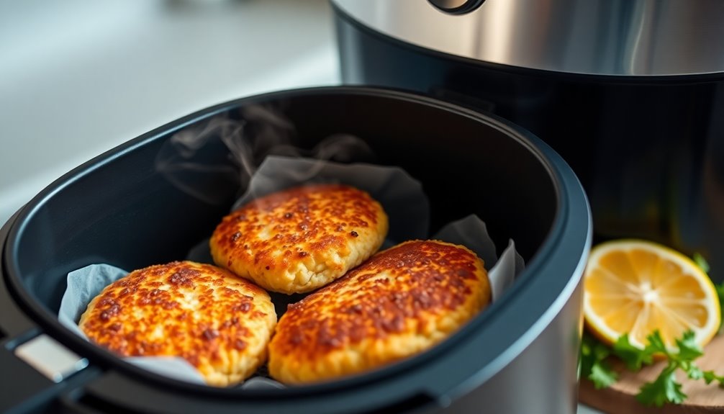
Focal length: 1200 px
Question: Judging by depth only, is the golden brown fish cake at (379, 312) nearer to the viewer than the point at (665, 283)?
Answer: Yes.

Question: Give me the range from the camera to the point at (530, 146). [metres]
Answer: Approx. 0.491 metres.

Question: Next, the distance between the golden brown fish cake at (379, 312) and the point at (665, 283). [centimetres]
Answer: Approx. 17.7 centimetres.

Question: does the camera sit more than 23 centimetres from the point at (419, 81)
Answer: Yes.

